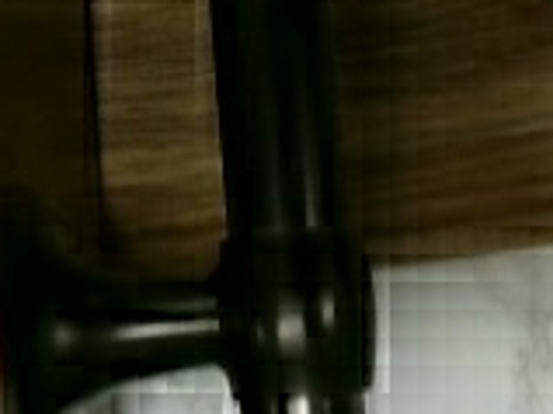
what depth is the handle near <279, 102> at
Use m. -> About 0.190 meters
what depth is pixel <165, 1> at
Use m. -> About 0.261 meters
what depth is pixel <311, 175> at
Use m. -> About 0.189 meters
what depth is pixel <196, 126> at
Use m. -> About 0.258 meters
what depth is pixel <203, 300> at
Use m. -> About 0.188 meters
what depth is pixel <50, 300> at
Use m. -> About 0.180 meters
